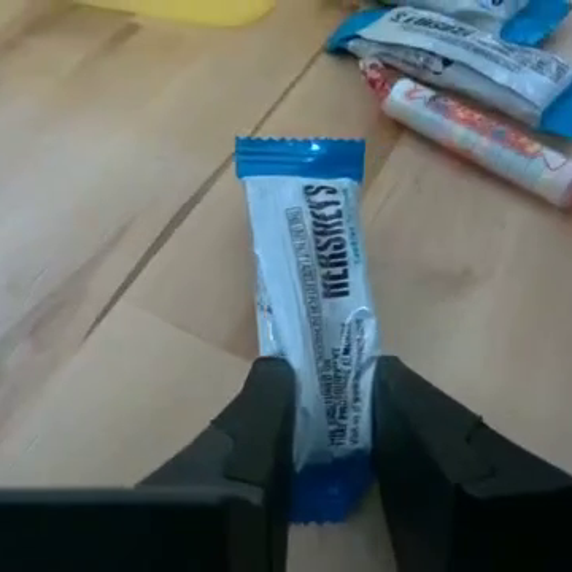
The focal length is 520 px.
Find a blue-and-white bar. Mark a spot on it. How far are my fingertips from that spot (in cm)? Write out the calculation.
Where the fingertips would meet: pixel (328, 380), depth ≈ 11.0 cm
Blue-and-white bar: pixel (316, 294), depth ≈ 10.7 cm
Forward = object depth - fingertip depth = 10.7 - 11.0 = -0.3 cm
Right of the fingertips ≈ -0.3 cm
Down from the fingertips ≈ -1.8 cm
Distance = sqrt(forward^2 + right^2 + down^2) = sqrt((-0.3)^2 + (-0.3)^2 + (-1.8)^2) = 1.8 cm
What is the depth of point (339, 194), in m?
0.116
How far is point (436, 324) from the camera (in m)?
0.115
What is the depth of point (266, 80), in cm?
16.6
